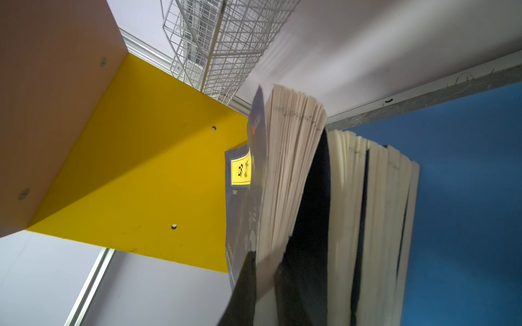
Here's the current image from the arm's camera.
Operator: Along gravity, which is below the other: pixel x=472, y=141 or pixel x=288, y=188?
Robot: pixel x=472, y=141
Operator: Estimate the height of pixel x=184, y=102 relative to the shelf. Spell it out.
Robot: sixteen centimetres
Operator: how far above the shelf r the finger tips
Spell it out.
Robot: nine centimetres
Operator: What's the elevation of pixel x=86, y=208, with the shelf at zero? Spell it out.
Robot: twenty centimetres
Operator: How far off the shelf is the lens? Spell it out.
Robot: fourteen centimetres
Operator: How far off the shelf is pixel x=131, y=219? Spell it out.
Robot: sixteen centimetres
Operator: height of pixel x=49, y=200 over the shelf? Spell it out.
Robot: twenty-three centimetres
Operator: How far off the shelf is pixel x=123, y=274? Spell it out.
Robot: fifteen centimetres
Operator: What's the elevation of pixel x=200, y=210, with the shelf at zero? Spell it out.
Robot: nine centimetres
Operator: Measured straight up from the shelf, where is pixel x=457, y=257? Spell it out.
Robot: zero centimetres
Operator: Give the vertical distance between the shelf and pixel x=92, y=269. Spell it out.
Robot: twenty-two centimetres
